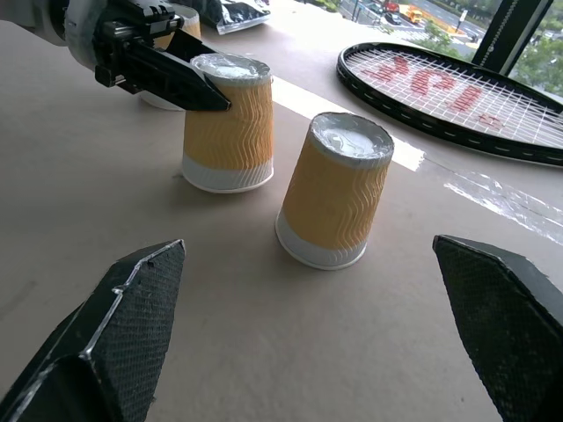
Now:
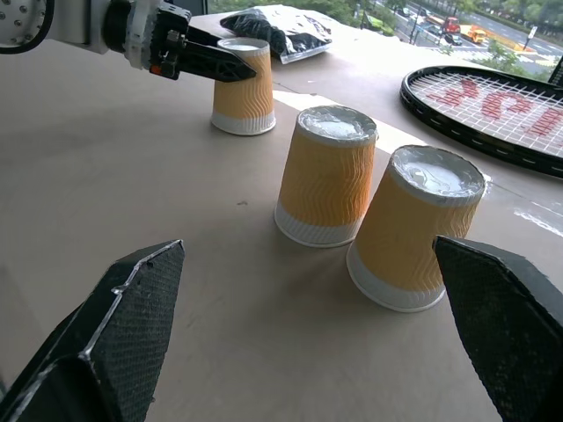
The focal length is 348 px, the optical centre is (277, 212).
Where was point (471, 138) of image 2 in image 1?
[401, 112]
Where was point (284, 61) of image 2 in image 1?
[221, 32]
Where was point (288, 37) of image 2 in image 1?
[224, 6]
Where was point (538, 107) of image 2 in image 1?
[460, 85]
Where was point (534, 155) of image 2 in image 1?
[454, 128]
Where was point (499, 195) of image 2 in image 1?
[423, 165]
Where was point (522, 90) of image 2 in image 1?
[447, 69]
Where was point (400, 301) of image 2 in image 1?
[327, 261]
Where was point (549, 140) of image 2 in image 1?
[467, 115]
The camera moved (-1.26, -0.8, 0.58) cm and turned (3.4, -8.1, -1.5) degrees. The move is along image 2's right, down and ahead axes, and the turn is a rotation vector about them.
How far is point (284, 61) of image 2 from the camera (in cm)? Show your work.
In image 1: (221, 32)
Lens distortion: small
Corrected for the turn = (221, 32) rotated by (-3.4, 8.1, 1.5) degrees = (276, 59)
Parallax in x = 276 - 284 = -8 px, too small to triangulate
Depth by eye: about 52.0 cm
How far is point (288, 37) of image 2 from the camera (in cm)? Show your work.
In image 1: (224, 6)
Lens distortion: small
Corrected for the turn = (224, 6) rotated by (-3.4, 8.1, 1.5) degrees = (279, 34)
Parallax in x = 279 - 288 = -9 px, too small to triangulate
Depth by eye: about 52.8 cm
